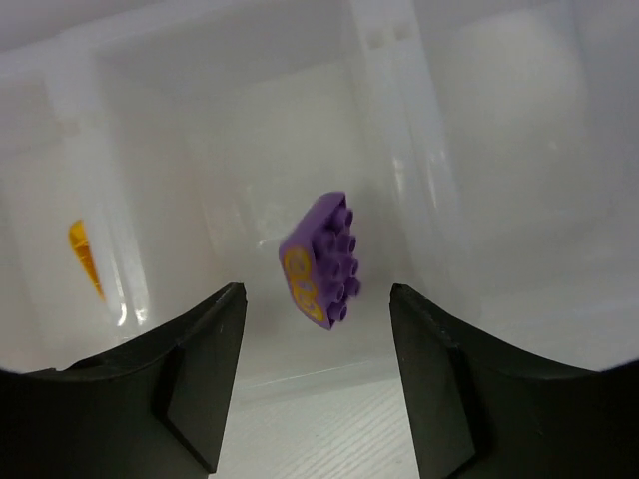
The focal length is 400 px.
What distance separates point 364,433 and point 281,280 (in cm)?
10.3

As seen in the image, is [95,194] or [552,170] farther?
[552,170]

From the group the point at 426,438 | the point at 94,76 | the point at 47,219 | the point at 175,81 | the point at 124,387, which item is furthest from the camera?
the point at 47,219

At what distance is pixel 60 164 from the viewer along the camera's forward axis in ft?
0.764

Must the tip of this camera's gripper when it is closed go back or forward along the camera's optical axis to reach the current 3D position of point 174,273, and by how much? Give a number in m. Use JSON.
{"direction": "forward", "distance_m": 0.029}

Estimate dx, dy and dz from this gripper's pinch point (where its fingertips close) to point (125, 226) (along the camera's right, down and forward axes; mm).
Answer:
(-75, -25, 4)

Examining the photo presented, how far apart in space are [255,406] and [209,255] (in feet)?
0.311

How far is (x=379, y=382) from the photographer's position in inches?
8.98

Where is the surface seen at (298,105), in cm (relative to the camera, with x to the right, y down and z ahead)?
(-1.0, -7.4, 22.0)

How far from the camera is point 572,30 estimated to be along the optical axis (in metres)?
0.205

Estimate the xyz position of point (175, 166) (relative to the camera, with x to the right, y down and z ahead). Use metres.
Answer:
(-0.075, -0.038, 0.208)

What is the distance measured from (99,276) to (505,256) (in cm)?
20.2

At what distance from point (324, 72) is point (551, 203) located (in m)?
0.144

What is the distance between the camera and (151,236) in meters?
0.165

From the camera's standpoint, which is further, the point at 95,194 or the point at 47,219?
the point at 47,219

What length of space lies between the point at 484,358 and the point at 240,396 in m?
0.191

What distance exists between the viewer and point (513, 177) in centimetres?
21.5

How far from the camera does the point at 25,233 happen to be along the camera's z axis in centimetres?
23.8

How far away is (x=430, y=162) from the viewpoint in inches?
5.78

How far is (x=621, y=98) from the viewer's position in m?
0.196

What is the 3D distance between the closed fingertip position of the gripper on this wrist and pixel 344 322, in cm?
8.3

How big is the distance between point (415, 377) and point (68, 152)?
0.500ft

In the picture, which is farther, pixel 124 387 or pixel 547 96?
pixel 547 96

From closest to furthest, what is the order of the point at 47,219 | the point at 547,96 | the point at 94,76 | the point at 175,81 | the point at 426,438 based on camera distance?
the point at 426,438
the point at 94,76
the point at 175,81
the point at 547,96
the point at 47,219

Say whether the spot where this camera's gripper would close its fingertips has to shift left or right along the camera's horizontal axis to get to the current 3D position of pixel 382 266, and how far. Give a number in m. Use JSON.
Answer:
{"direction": "right", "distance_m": 0.038}

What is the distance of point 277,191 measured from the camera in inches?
8.81

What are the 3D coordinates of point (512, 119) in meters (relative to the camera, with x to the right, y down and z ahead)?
(0.107, -0.065, 0.212)
